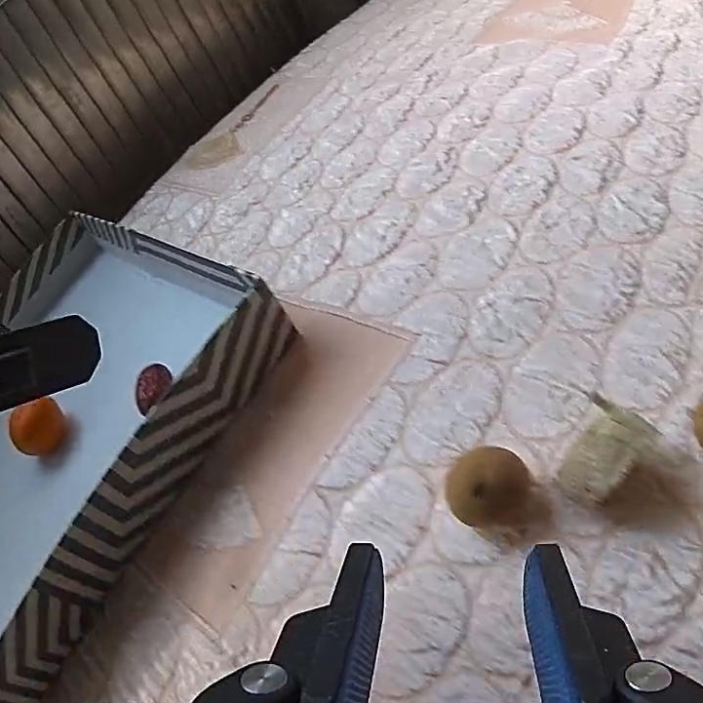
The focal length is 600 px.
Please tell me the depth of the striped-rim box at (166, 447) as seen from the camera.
21.1 cm.
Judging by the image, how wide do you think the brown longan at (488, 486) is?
2.6 cm.
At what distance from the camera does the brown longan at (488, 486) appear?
17.1 cm.
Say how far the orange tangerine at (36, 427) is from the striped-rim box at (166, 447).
10.0 cm.
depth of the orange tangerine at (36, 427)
24.6 cm.
